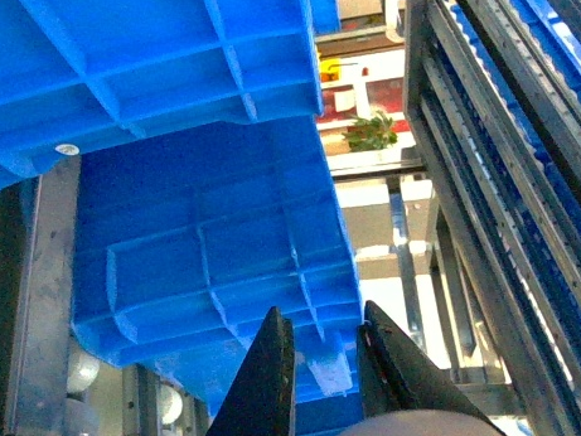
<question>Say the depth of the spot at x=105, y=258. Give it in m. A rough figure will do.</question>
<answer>About 0.28 m.</answer>
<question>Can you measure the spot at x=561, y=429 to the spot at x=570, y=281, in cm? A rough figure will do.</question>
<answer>The distance is about 30 cm.</answer>
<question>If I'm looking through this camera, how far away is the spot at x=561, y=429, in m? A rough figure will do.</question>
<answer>Maybe 0.87 m.</answer>
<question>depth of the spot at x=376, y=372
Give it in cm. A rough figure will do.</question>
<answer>I'd say 9 cm.</answer>
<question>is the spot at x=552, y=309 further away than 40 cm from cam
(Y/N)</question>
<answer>Y</answer>
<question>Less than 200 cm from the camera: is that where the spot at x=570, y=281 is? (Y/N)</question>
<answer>Y</answer>
